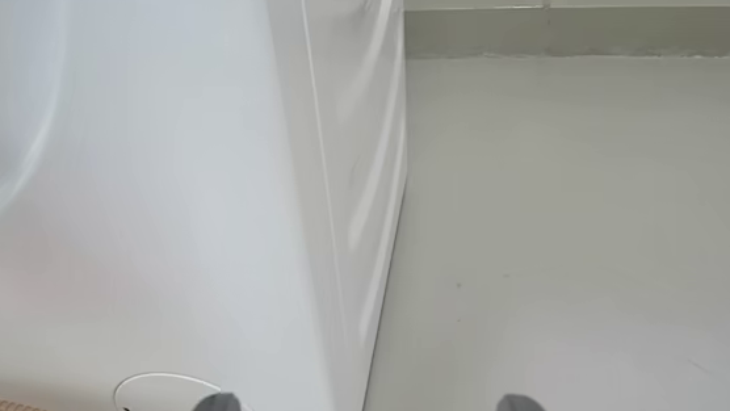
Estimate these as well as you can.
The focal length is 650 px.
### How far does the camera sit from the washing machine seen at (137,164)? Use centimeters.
30.9 centimeters

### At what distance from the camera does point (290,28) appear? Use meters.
0.299 meters

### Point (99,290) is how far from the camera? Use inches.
14.3 inches

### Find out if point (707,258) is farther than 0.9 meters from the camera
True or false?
False

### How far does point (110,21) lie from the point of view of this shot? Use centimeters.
27.2 centimeters

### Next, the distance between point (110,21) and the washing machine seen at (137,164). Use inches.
2.5 inches

